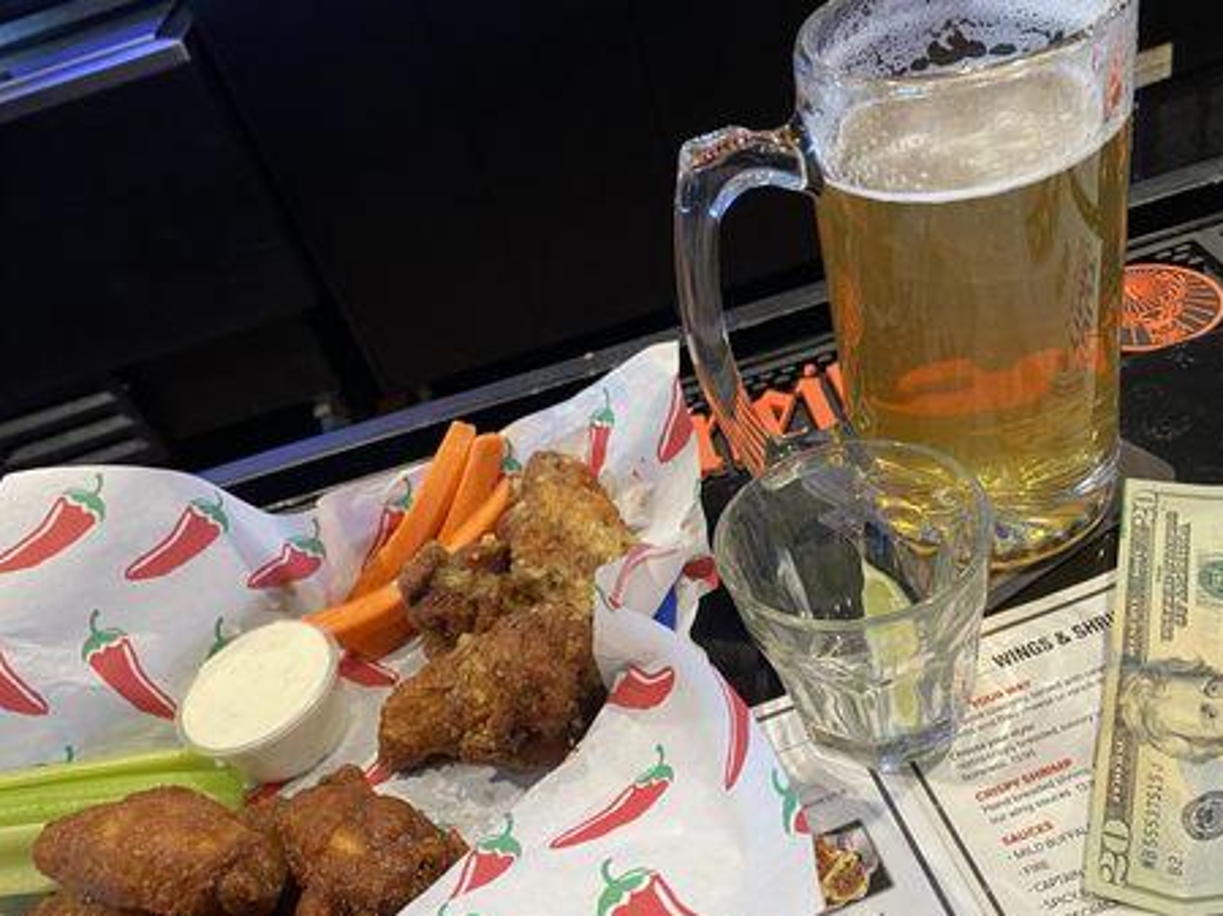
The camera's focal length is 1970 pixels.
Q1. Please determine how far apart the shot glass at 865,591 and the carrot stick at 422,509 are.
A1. Roughly 16.7 cm.

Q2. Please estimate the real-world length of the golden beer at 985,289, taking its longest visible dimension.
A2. Around 13.3 cm, longest side.

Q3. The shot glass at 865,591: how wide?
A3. 7.2 cm

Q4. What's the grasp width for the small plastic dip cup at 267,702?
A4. Close to 5.5 cm.

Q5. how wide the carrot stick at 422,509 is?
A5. About 1.2 cm across.

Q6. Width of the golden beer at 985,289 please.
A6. My estimate is 8.1 cm.

